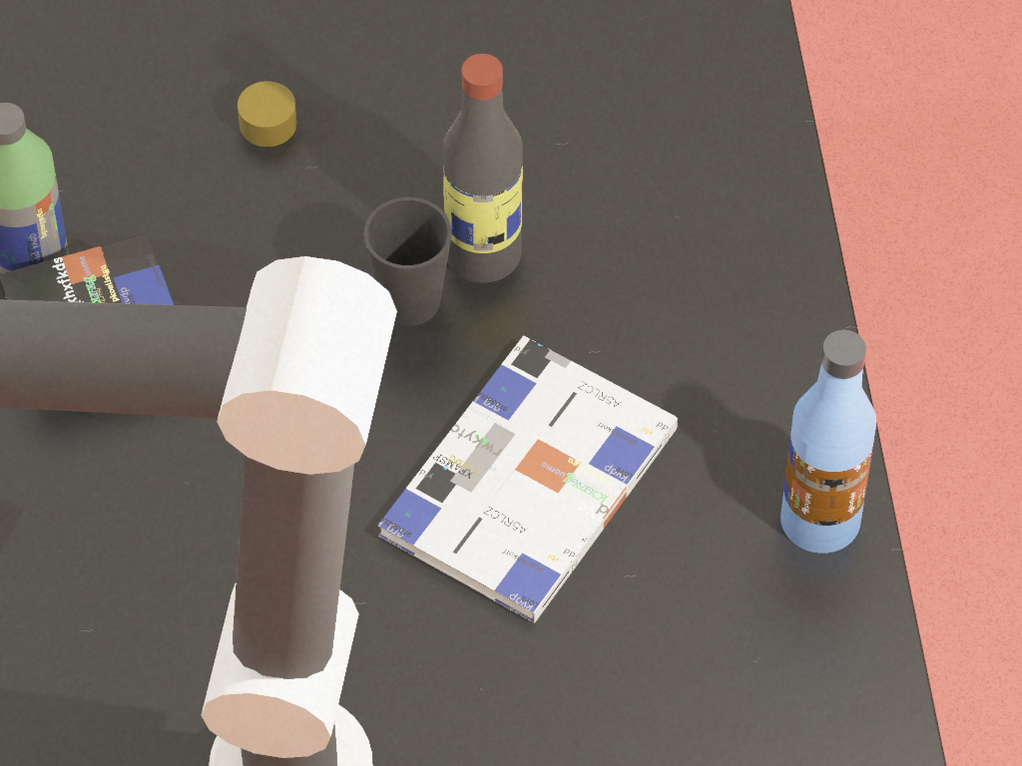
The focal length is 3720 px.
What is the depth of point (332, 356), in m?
2.151
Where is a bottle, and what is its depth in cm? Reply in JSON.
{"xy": [483, 178], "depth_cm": 278.4}
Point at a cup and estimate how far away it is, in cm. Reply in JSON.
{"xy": [409, 255], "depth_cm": 287.8}
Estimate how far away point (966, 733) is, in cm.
339.7
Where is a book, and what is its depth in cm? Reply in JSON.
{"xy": [528, 478], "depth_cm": 278.3}
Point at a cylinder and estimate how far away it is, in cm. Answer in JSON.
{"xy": [266, 114], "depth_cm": 295.6}
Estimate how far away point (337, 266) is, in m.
2.180
